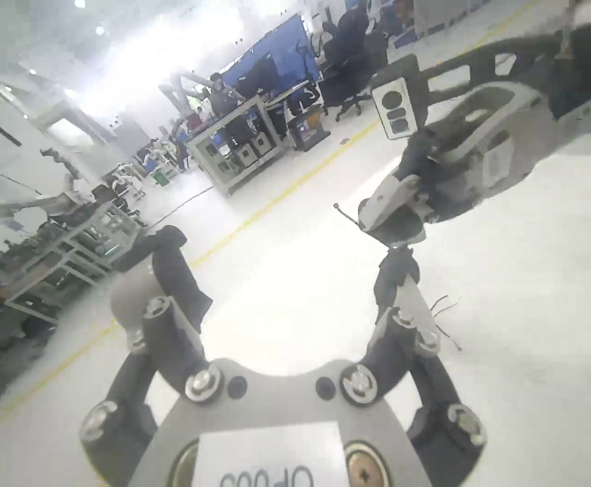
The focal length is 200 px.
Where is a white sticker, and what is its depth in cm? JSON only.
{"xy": [300, 455], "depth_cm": 4.7}
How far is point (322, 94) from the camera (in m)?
3.470
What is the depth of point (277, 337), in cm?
42.9
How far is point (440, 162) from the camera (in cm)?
13.3
